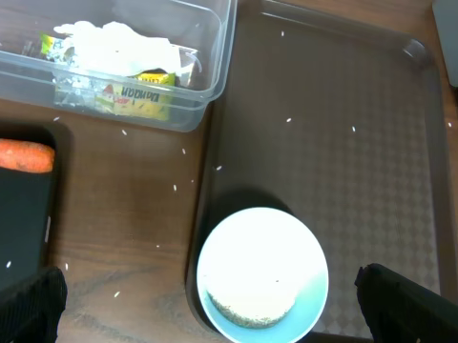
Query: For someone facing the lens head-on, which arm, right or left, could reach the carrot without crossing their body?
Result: Right
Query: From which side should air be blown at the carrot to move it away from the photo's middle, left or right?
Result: Right
